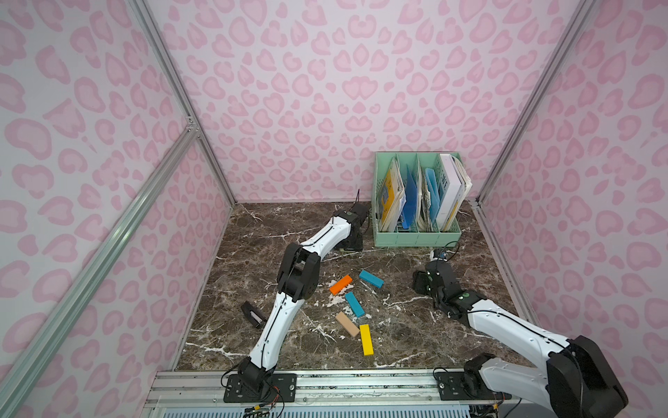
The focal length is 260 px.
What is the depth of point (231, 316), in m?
0.891
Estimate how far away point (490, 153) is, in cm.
108.2
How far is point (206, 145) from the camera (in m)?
1.007
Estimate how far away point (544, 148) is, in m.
0.885
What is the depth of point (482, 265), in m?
1.014
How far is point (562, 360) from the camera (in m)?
0.420
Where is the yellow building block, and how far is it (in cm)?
(367, 343), 82.0 cm
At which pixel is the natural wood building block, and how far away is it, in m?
(351, 327), 0.856 m
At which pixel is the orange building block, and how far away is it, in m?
(341, 284), 0.960 m
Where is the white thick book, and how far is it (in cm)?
(449, 194), 94.6 cm
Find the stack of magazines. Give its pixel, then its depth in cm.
(423, 195), 92.7 cm
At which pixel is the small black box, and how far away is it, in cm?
(255, 315), 87.6 cm
